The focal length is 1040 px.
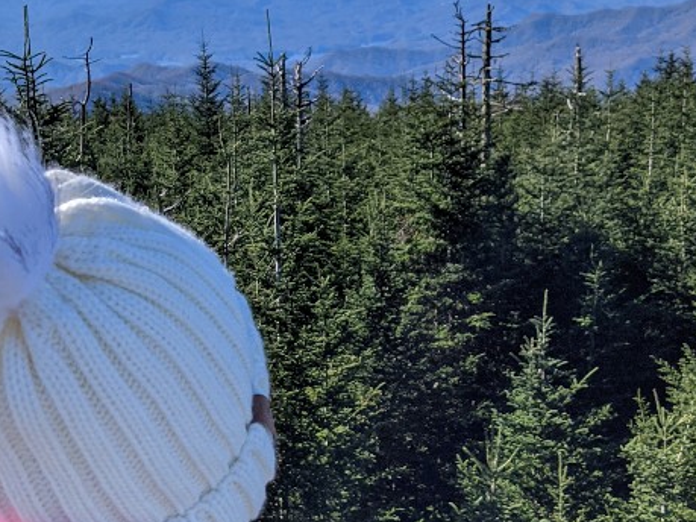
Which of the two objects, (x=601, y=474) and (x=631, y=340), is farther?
(x=631, y=340)

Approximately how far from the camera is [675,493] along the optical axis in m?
16.1

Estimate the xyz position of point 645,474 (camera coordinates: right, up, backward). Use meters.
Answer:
(4.48, -3.23, -16.13)

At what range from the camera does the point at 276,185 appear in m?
19.3

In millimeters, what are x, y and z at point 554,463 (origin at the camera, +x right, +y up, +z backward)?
(3848, -3799, -19865)

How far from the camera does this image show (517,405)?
60.8 feet

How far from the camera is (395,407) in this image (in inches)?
956

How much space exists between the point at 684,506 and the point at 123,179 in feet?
69.2

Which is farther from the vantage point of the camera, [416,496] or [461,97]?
[461,97]

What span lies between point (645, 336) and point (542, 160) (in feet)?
20.4

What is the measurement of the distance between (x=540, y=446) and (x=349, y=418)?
3447 millimetres

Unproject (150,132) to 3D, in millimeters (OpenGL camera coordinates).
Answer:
(-8610, 5602, -45169)

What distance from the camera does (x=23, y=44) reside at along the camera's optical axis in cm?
1876

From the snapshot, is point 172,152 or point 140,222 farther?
point 172,152

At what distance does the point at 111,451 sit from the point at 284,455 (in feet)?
53.1

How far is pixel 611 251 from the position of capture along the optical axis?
104 ft

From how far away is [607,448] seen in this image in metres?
23.0

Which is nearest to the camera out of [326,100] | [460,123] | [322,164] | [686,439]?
[686,439]

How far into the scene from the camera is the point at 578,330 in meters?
30.4

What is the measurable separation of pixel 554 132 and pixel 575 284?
6215 mm

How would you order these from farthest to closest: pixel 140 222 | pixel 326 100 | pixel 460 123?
pixel 326 100
pixel 460 123
pixel 140 222

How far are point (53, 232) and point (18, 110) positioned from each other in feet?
54.8

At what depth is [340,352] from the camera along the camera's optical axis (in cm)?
1927
